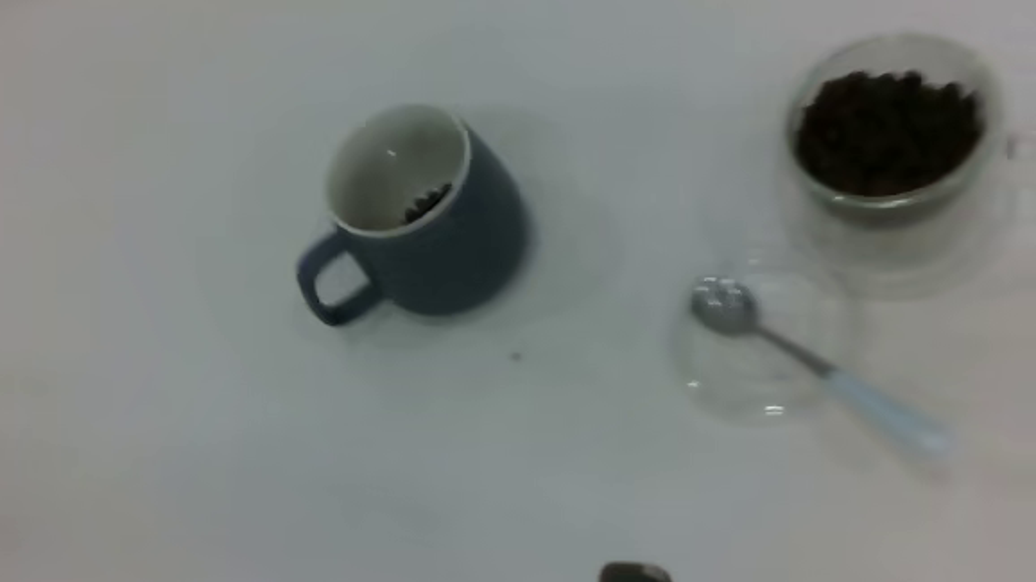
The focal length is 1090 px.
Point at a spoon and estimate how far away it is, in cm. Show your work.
Position in the image: (723, 303)
Endpoints: (694, 287), (951, 443)
Span in pixels = √((951 − 694)² + (443 − 287)²) = 301 px
Real span ≈ 13.4 cm
Distance from the camera = focal length × real span ÷ span in pixels = 1090 × 13.4 ÷ 301 = 48.5 cm
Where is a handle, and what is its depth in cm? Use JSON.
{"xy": [915, 430], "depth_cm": 47.4}
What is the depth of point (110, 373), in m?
0.640
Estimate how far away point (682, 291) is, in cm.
53.6
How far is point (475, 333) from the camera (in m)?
0.566
